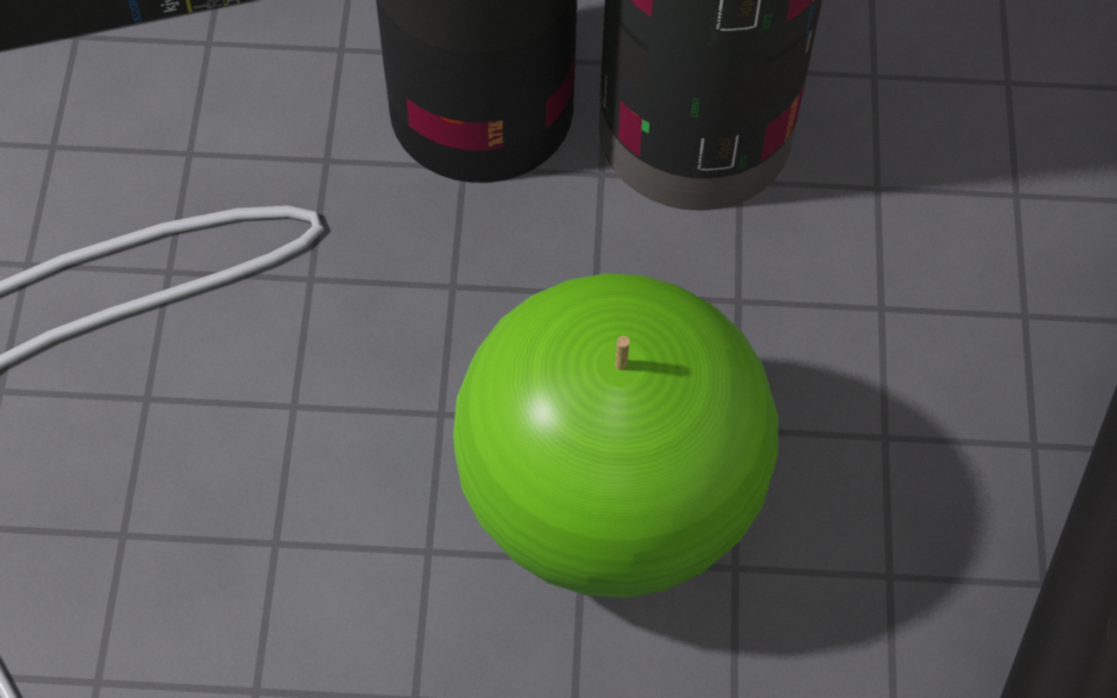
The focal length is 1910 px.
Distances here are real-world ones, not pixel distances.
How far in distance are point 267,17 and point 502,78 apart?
0.094m

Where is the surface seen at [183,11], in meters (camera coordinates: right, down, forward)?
(-0.101, -0.091, 0.516)

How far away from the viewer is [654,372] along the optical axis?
393mm

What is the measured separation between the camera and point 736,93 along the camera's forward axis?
445 mm

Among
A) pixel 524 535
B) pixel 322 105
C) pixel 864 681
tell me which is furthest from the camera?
pixel 322 105

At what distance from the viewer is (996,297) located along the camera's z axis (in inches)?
18.82

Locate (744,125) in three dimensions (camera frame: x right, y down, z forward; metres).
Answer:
(0.045, -0.054, 0.458)

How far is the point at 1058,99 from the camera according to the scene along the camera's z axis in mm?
507

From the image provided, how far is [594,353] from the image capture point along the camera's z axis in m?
0.395

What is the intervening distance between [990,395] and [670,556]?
4.33 inches

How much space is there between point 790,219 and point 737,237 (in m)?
0.015

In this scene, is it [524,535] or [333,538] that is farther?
[333,538]

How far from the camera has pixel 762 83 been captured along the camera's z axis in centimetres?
44.5

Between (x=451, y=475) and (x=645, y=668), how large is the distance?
6.5cm

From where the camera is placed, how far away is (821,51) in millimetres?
514

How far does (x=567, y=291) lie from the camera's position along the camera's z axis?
41.1cm

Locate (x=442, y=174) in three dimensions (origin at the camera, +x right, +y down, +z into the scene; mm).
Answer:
(-30, -45, 493)

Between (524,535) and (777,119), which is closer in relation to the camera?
(524,535)

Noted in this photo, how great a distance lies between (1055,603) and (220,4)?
26.8 cm

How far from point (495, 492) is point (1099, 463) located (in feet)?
0.461

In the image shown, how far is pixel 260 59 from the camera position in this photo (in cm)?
51.1

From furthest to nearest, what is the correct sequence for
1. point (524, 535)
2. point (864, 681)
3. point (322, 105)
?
point (322, 105), point (864, 681), point (524, 535)
